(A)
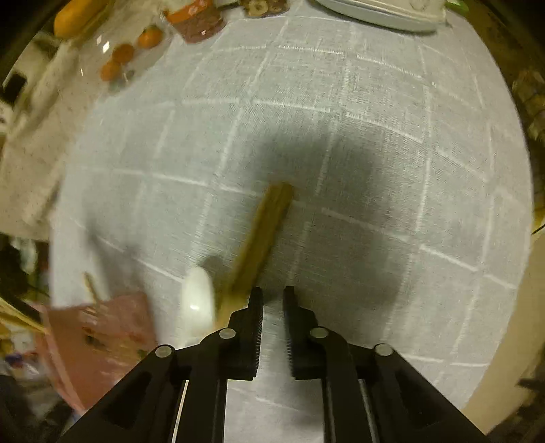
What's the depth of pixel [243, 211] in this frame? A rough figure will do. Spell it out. thirteen centimetres
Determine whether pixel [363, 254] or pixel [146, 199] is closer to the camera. pixel [363, 254]
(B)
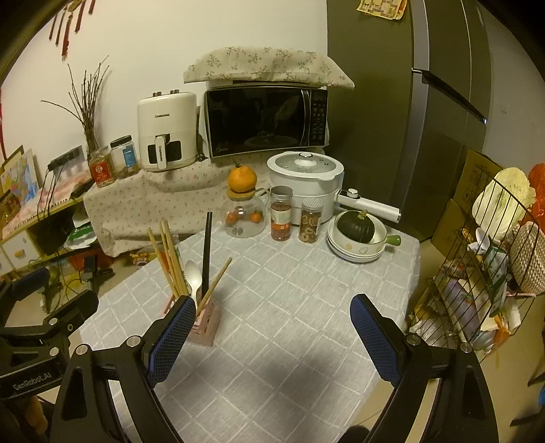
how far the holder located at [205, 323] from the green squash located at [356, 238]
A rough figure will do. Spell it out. thirty-nine centimetres
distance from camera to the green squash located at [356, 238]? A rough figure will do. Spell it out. forty-nine centimetres
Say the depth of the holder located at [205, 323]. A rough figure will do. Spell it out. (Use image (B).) thirty-two centimetres
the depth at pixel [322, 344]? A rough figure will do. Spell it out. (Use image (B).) thirty-seven centimetres
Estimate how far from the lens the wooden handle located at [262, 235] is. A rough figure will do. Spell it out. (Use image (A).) twelve centimetres
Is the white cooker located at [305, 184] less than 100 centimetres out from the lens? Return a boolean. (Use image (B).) true
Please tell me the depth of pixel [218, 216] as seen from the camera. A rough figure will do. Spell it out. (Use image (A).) fourteen centimetres
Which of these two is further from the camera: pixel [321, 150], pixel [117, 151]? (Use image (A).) pixel [117, 151]
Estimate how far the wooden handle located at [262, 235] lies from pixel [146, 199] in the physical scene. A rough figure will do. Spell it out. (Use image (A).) eleven centimetres
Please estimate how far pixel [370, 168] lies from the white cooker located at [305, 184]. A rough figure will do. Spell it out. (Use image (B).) forty-three centimetres
